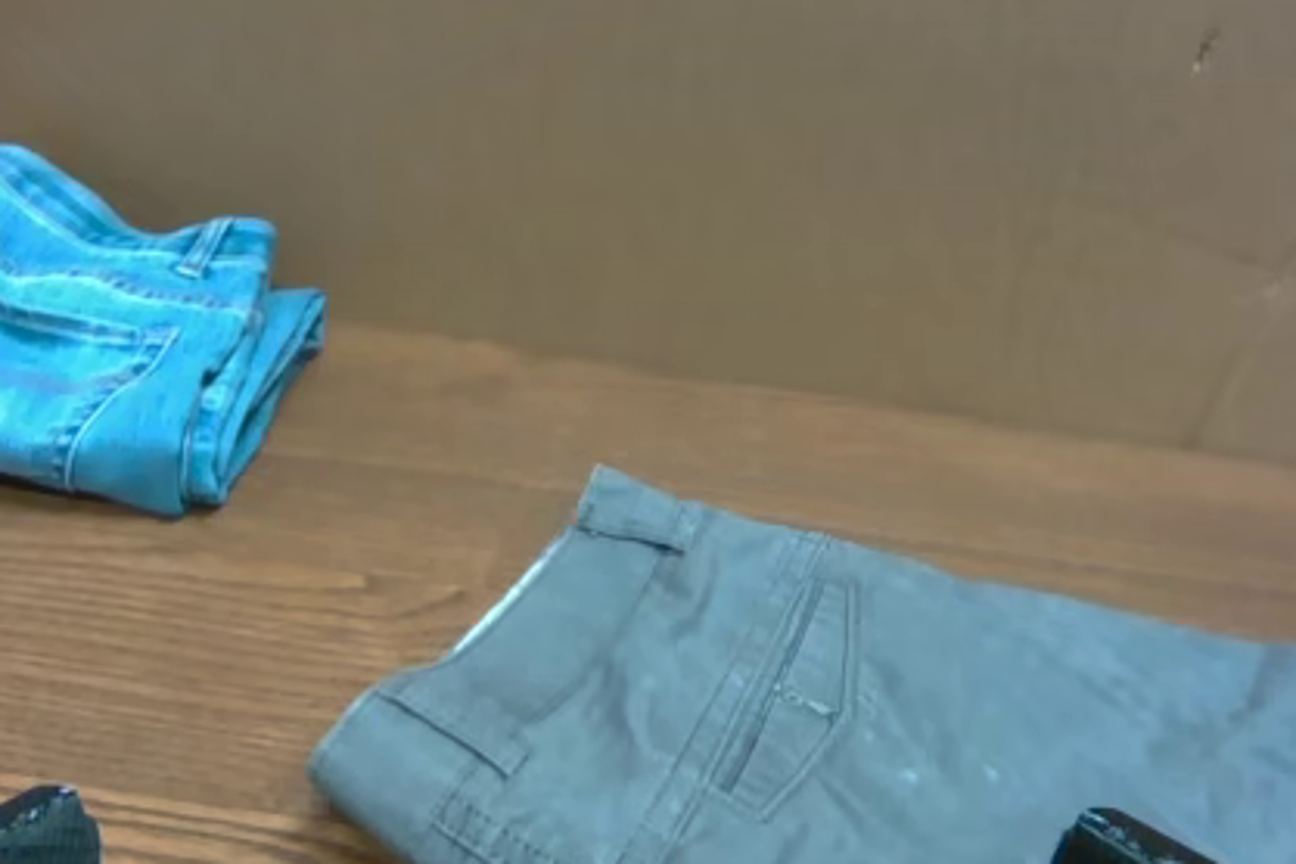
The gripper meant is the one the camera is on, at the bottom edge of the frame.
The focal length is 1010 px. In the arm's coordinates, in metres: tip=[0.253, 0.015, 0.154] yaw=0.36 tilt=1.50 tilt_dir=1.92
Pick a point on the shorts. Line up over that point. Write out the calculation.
Shorts: at (921, 769)
Going straight down, the gripper lands: below the picture
Gap right in the picture ≈ 0.140 m
Gap up in the picture ≈ 0.180 m
Picture right, in the arm's axes = (cos(yaw), sin(yaw)) = (cos(0.36), sin(0.36)) = (0.936, 0.352)
Picture up, in the arm's axes = (-sin(yaw), cos(yaw)) = (-0.352, 0.936)
Move = gap right × picture right + gap up × picture up = 0.140 × (0.936, 0.352) + 0.180 × (-0.352, 0.936) = (0.068, 0.218) m
Goal = tip + move = (0.253, 0.015) + (0.068, 0.218) = (0.321, 0.233) m
Length of the move = √(0.068² + 0.218²) = 0.228 m
Lined up before moving (within 0.02 m)? 0.228 ≥ 0.02, so no
